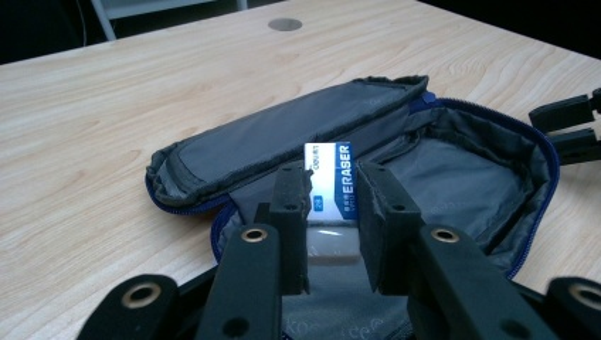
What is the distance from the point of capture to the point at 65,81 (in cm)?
32.5

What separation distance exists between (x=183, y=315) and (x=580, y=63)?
0.511m

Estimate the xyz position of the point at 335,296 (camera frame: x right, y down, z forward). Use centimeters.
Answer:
(1.9, 6.8, 16.6)

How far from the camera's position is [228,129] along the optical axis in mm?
234

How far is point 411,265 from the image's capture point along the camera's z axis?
7.4 cm

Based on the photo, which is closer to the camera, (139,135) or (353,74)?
(139,135)

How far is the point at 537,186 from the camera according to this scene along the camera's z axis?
0.189 meters

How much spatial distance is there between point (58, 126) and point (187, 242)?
0.184 m

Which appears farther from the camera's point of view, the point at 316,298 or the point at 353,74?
the point at 353,74

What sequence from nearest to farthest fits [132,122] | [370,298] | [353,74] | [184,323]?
[184,323] → [370,298] → [132,122] → [353,74]

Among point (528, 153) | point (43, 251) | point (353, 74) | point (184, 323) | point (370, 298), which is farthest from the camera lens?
point (353, 74)

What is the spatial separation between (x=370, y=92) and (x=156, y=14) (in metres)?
1.856

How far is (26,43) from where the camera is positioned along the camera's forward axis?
3.832 feet

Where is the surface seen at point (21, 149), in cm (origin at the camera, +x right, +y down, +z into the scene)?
(-22.8, -1.7, 25.0)

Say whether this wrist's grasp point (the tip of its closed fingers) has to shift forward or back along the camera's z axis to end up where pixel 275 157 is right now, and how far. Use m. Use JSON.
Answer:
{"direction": "forward", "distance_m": 0.072}

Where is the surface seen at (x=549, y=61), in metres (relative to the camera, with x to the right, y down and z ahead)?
(0.308, -0.135, 0.378)

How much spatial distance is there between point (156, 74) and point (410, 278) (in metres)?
0.348

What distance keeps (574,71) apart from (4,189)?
0.571 m

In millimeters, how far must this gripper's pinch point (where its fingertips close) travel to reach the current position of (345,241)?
27

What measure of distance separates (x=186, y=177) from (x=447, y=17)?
1.580 ft

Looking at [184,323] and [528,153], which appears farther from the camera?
[528,153]

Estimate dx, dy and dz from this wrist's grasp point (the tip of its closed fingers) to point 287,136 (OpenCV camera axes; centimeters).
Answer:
(-1.9, -3.0, 9.7)

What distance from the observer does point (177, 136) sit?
26.5 centimetres

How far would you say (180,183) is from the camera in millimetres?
183

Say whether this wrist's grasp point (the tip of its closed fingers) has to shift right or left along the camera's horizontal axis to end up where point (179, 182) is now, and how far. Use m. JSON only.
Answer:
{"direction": "left", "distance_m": 0.083}

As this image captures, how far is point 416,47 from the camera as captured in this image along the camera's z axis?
399mm

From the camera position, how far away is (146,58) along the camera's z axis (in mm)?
363
